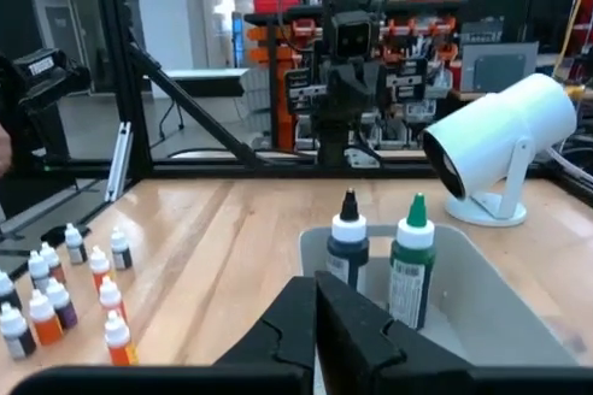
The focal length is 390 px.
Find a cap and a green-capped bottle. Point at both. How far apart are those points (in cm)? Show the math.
Cap: pixel (117, 330), depth ≈ 30.0 cm
Green-capped bottle: pixel (414, 254), depth ≈ 29.9 cm
Offset in the image plane ≈ 23.5 cm
Depth offset = 30.0 - 29.9 = 0.1 cm
Distance = √(offset in the image plane² + depth offset²) = √(23.5² + 0.1²) = 23.5 cm
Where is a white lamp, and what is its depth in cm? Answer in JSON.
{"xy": [483, 143], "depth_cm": 46.4}
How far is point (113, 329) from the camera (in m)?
0.299
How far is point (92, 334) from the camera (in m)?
0.352
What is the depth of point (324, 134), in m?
0.678
